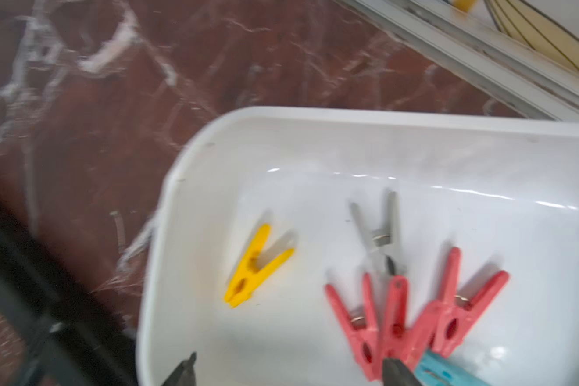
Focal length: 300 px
### Moving rightward in the image from the yellow clothespin at pixel (x=256, y=273), is the gripper heading away from or toward the grey clothespin at pixel (x=379, y=235)?
toward

### If x increases rightward in the image, is the image x of the yellow clothespin at pixel (x=256, y=273) minus the image x of the grey clothespin at pixel (x=379, y=235) negative or positive?
negative

